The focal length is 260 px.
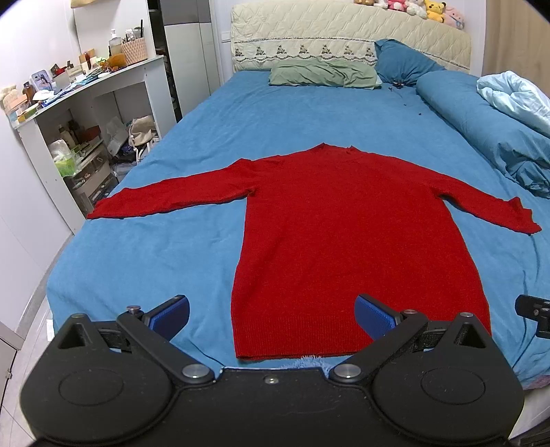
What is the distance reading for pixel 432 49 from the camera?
1256 millimetres

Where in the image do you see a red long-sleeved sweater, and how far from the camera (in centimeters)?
(347, 234), 40.4 centimeters

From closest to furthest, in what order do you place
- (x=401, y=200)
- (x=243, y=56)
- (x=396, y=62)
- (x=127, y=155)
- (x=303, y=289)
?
(x=303, y=289), (x=401, y=200), (x=127, y=155), (x=396, y=62), (x=243, y=56)

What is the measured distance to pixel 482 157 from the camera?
2.151ft

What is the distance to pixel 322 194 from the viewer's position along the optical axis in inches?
19.53

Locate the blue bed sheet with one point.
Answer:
(144,248)

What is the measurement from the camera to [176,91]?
121.9cm

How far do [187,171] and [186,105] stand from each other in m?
0.955

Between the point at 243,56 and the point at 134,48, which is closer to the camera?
the point at 134,48

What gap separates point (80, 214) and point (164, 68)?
2.580ft

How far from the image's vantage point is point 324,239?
39.4 centimetres

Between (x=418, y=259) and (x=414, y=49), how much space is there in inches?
69.07

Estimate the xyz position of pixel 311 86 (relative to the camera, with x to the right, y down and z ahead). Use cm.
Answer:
(19.7, -73.5, 123.6)

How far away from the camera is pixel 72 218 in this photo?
919mm

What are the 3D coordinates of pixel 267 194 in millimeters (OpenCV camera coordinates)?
(-15, -57, 501)

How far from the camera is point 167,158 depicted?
2.174 feet

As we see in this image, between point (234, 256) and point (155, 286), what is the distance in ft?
0.405

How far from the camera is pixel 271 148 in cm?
70.3

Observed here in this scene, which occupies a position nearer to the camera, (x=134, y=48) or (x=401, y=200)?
(x=401, y=200)
